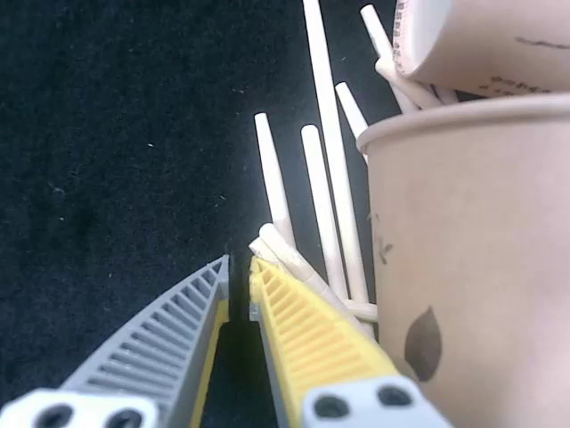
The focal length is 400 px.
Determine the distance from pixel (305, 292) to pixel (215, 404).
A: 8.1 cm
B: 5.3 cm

B

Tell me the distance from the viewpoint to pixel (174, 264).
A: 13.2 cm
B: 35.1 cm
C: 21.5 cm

A

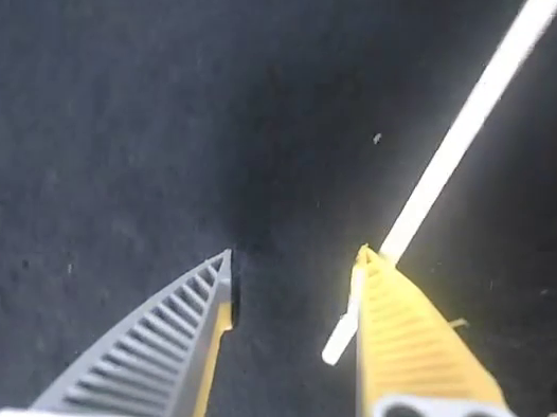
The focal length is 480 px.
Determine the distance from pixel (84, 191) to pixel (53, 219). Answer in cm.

1.2 cm

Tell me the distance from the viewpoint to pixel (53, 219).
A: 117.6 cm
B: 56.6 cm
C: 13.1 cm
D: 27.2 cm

C

